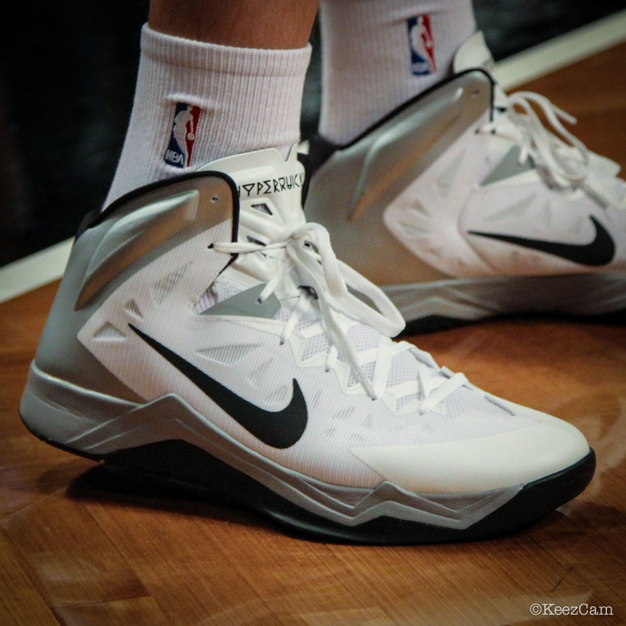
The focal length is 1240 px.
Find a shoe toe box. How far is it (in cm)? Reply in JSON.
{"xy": [481, 457], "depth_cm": 69.2}
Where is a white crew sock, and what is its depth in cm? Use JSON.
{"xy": [207, 107], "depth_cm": 68.9}
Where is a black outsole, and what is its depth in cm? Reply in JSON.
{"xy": [290, 514], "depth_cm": 71.0}
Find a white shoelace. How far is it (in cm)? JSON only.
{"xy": [347, 309], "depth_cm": 74.1}
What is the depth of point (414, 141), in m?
0.908
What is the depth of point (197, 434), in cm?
71.3
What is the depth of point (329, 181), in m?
0.926
